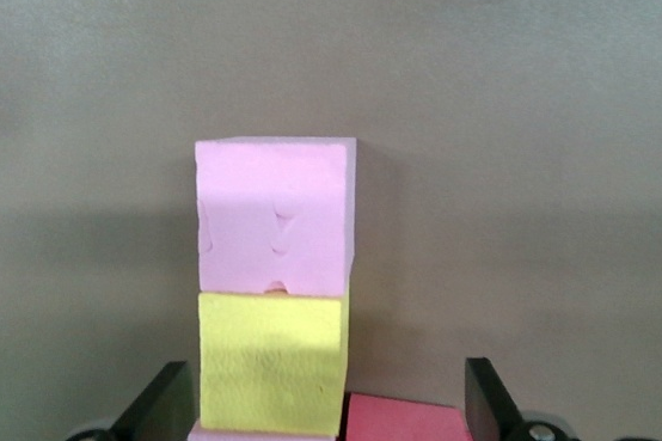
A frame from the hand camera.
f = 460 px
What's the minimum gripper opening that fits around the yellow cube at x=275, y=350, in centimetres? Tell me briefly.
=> The breadth of the yellow cube at x=275, y=350 is about 6.0cm.
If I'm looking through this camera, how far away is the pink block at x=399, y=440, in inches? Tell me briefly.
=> The z-distance from the camera to the pink block at x=399, y=440 is 8.6in.
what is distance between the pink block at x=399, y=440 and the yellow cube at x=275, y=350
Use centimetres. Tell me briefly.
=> The 3D distance between the pink block at x=399, y=440 and the yellow cube at x=275, y=350 comes to 8.1cm.
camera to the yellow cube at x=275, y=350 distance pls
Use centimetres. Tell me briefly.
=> Seen from the camera, the yellow cube at x=275, y=350 lies at a depth of 18.9cm.
